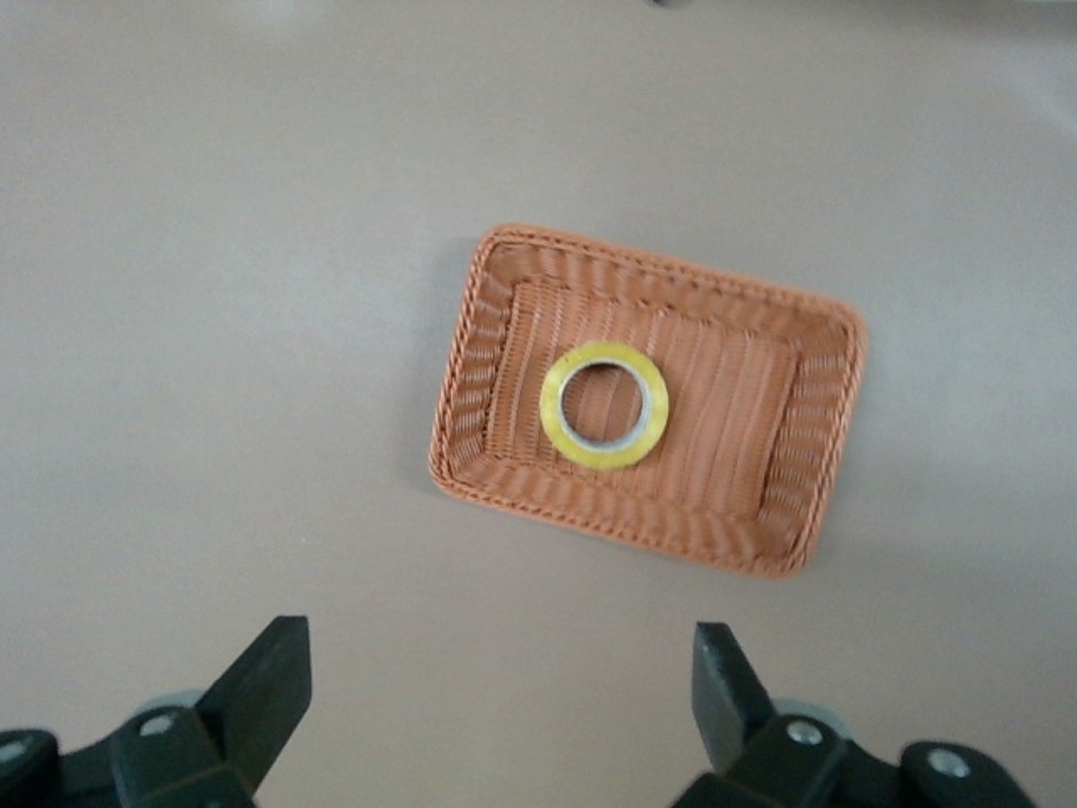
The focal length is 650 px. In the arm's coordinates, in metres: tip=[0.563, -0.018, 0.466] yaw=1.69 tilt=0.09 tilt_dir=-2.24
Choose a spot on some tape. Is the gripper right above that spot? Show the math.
Tape: pixel (618, 453)
Where the gripper would land: (565, 464)
Offset right in the image ≈ 0.049 m
Offset up in the image ≈ 0.013 m
Image right, in the arm's axes = (cos(yaw), sin(yaw)) = (cos(1.69), sin(1.69)) = (-0.119, 0.993)
Image up, in the arm's axes = (-sin(yaw), cos(yaw)) = (-0.993, -0.119)
Move = offset right × image right + offset up × image up = 0.049 × (-0.119, 0.993) + 0.013 × (-0.993, -0.119) = (-0.019, 0.047) m
New position = tip + move = (0.563, -0.018) + (-0.019, 0.047) = (0.544, 0.029) m
Distance to move = √((-0.019)² + 0.047²) = 0.051 m
Lined up (within 0.02 m)? 0.051 ≥ 0.02, so no
